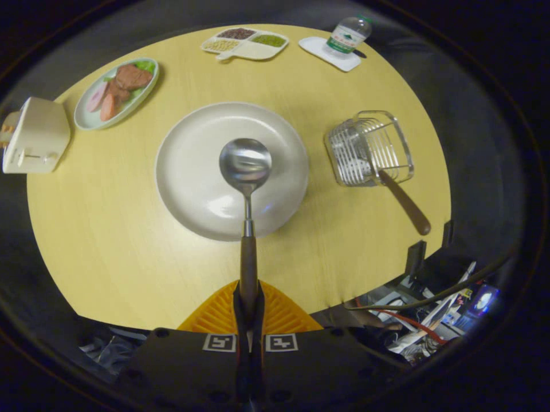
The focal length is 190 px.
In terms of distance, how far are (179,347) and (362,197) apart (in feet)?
1.034

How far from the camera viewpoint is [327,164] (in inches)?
10.81

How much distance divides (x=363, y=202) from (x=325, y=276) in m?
0.154

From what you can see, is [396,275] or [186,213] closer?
[186,213]

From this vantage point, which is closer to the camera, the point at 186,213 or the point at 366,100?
the point at 186,213

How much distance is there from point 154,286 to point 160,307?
0.055 metres

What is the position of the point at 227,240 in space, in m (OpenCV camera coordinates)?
(-0.059, 0.049, 0.227)

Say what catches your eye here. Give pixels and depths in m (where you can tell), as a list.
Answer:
- toaster (34, 136)
- white plate (190, 189): 0.233 m
- spoon (246, 166)
- wire cutlery holder (368, 149)
- fork (405, 203): 0.146 m

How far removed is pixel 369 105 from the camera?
0.287 m

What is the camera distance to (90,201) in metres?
0.208

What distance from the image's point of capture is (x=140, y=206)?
227 mm

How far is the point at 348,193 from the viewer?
0.931 ft

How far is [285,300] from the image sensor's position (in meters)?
0.105

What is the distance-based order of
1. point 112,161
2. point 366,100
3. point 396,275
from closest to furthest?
point 112,161
point 366,100
point 396,275

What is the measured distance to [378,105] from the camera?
290mm

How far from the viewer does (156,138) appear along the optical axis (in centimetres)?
22.5

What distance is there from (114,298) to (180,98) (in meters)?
0.448

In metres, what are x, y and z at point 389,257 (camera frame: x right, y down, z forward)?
(0.230, 0.112, 0.310)
